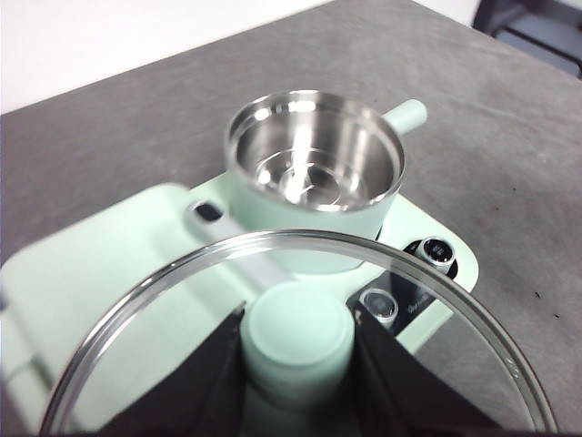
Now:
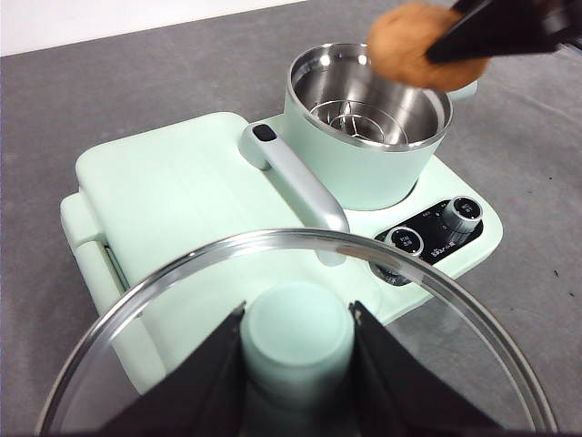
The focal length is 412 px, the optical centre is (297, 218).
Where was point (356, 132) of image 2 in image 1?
[309, 183]
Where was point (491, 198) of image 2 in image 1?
[459, 223]
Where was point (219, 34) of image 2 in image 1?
[151, 83]
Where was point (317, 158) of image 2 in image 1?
[271, 228]
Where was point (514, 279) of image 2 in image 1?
[497, 310]
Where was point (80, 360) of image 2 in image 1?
moved
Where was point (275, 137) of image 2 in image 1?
[221, 214]
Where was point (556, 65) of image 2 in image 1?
[498, 65]
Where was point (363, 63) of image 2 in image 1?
[305, 110]
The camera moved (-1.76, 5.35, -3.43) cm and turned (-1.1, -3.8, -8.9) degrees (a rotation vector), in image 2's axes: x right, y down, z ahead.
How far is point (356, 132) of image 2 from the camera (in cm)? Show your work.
Match in image 1: (309, 183)
Lens distortion: small
Corrected for the turn = (309, 183) rotated by (1.1, 3.8, 8.9) degrees = (342, 179)
Shift in y = 179 - 132 = 47 px
Pixels from centre = 179 - 218 = -39 px
Depth = (focal length × move down - pixels from centre × move ahead) / shift = (412 × 5.35 - (-39) × (-3.43)) / 47 = (2204.2 - 133.77) / 47 = 2070.43 / 47 = 44.1 cm
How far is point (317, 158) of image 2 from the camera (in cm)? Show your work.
Match in image 1: (271, 228)
Lens distortion: small
Corrected for the turn = (271, 228) rotated by (1.1, 3.8, 8.9) degrees = (298, 218)
Shift in y = 218 - 158 = 60 px
Pixels from centre = 218 - 218 = 0 px
Depth = (focal length × move down - pixels from centre × move ahead) / shift = (412 × 5.35 - 0 × (-3.43)) / 60 = (2204.2 - 0) / 60 = 2204.2 / 60 = 36.7 cm
